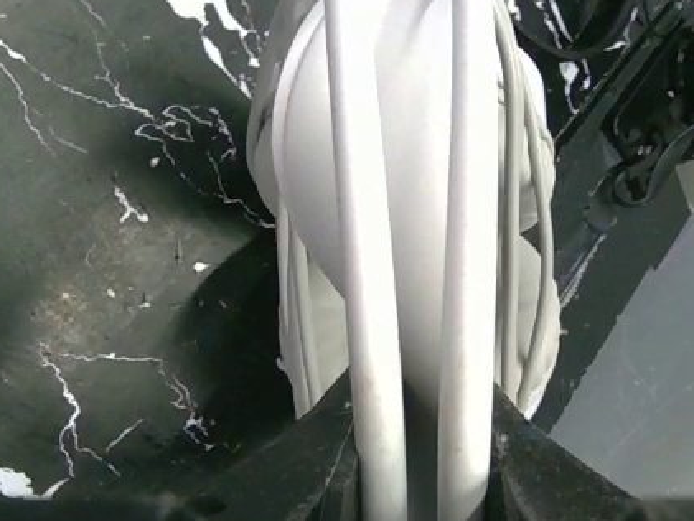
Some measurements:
Depth to point x=51, y=444, please.
(A) 38 cm (B) 55 cm (C) 80 cm (D) 26 cm
(D) 26 cm
What's the as-the-crow-flies distance from point x=124, y=38 to point x=584, y=314?
(A) 15 cm (B) 30 cm
(B) 30 cm
What's the distance to point x=642, y=229 from the camera position?
(A) 10 cm (B) 22 cm (C) 47 cm
(C) 47 cm
I want to know how far point x=546, y=482 is from the camera.
(A) 34 cm (B) 8 cm (C) 70 cm (D) 16 cm
(B) 8 cm
